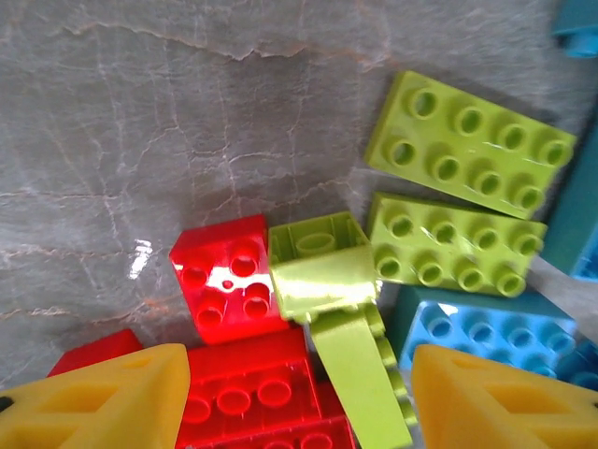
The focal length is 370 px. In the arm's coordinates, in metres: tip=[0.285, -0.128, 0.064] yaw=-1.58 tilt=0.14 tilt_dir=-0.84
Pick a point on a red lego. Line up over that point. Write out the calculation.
Red lego: pixel (219, 261)
Spot straight below the gripper: (292, 312)
Error right in the picture ≈ -0.023 m
Error up in the picture ≈ 0.013 m
Picture right, in the arm's axes = (cos(yaw), sin(yaw)) = (cos(-1.58), sin(-1.58)) = (-0.009, -1.000)
Picture up, in the arm's axes = (-sin(yaw), cos(yaw)) = (1.000, -0.009)
Move = error right * picture right + error up * picture up = -0.023 * (-0.009, -1.000) + 0.013 * (1.000, -0.009) = (0.013, 0.023) m
Target = tip + move = (0.285, -0.128) + (0.013, 0.023) = (0.298, -0.105) m
Distance to move = sqrt(0.013^2 + 0.023^2) = 0.026 m
Lined up already (within 0.02 m)? 0.026 >= 0.02, so no
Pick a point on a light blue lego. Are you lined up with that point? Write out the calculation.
Light blue lego: pixel (524, 332)
Spot straight below the gripper: (292, 312)
Error right in the picture ≈ 0.087 m
Error up in the picture ≈ -0.022 m
Picture right, in the arm's axes = (cos(yaw), sin(yaw)) = (cos(-1.58), sin(-1.58)) = (-0.009, -1.000)
Picture up, in the arm's axes = (-sin(yaw), cos(yaw)) = (1.000, -0.009)
Move = error right * picture right + error up * picture up = 0.087 * (-0.009, -1.000) + (-0.022) * (1.000, -0.009) = (-0.023, -0.087) m
Target = tip + move = (0.285, -0.128) + (-0.023, -0.087) = (0.262, -0.215) m
Distance to move = sqrt((-0.023)^2 + (-0.087)^2) = 0.090 m
Lined up (within 0.02 m)? 0.090 >= 0.02, so no
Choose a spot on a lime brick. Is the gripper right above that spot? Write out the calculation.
Lime brick: pixel (441, 137)
Spot straight below the gripper: (292, 312)
Error right in the picture ≈ 0.052 m
Error up in the picture ≈ 0.049 m
Picture right, in the arm's axes = (cos(yaw), sin(yaw)) = (cos(-1.58), sin(-1.58)) = (-0.009, -1.000)
Picture up, in the arm's axes = (-sin(yaw), cos(yaw)) = (1.000, -0.009)
Move = error right * picture right + error up * picture up = 0.052 * (-0.009, -1.000) + 0.049 * (1.000, -0.009) = (0.049, -0.052) m
Target = tip + move = (0.285, -0.128) + (0.049, -0.052) = (0.334, -0.180) m
Distance to move = sqrt(0.049^2 + (-0.052)^2) = 0.071 m
Lined up (within 0.02 m)? 0.071 >= 0.02, so no
